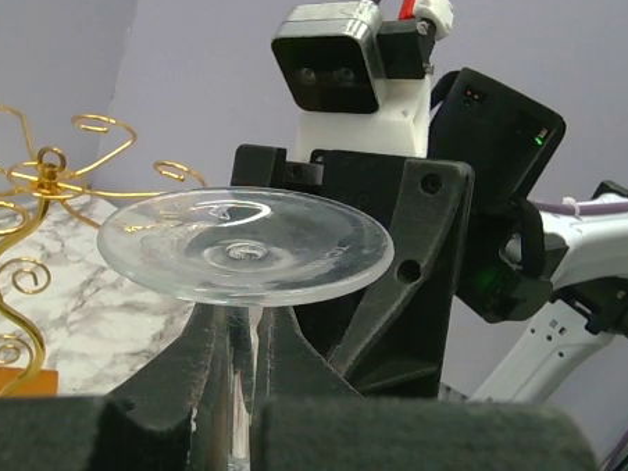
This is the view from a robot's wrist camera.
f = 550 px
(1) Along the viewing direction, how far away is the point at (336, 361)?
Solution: Around 17.4 cm.
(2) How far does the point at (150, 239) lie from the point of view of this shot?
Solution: Its depth is about 12.9 cm.
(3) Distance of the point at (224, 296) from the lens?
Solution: About 11.3 cm.
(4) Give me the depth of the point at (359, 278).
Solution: Maybe 12.1 cm.
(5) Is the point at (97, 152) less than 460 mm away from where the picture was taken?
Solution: no
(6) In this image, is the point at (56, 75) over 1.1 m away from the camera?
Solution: no
